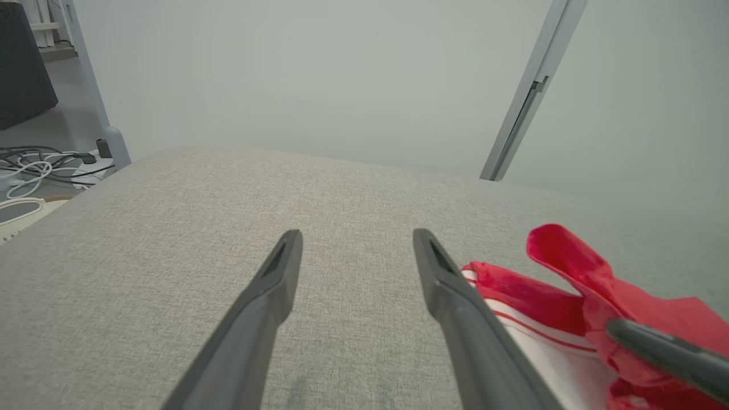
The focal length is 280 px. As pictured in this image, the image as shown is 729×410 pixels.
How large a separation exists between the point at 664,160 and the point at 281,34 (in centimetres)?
99.5

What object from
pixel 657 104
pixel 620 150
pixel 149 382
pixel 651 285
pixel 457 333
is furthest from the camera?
pixel 620 150

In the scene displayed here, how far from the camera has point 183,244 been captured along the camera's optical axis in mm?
230

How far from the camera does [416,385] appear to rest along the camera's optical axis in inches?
6.40

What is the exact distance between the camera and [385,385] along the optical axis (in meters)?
0.161

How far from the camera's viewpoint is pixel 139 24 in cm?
55.7

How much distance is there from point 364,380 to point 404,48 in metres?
0.620

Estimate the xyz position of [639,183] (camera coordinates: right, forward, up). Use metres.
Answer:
(0.753, 0.729, 0.095)

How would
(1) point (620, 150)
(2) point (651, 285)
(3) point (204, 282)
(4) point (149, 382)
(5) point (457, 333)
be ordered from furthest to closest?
(1) point (620, 150)
(2) point (651, 285)
(3) point (204, 282)
(4) point (149, 382)
(5) point (457, 333)

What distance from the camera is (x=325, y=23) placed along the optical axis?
555mm

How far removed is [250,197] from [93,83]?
2.275 ft

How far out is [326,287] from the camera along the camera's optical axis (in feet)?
0.686

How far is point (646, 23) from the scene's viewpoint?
1.730 ft

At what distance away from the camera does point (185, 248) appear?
0.226 m

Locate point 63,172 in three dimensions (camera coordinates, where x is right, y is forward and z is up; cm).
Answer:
(-104.8, 90.9, 15.8)

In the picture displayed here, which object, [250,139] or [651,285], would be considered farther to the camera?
[250,139]

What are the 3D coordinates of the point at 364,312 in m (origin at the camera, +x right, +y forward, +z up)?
(0.000, 0.196, -0.068)

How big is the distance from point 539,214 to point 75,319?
0.449 meters

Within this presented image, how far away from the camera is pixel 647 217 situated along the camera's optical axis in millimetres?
407

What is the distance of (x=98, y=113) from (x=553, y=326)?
3.292 ft

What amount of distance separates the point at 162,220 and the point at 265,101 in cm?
48.4

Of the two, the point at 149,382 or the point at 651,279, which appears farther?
the point at 651,279
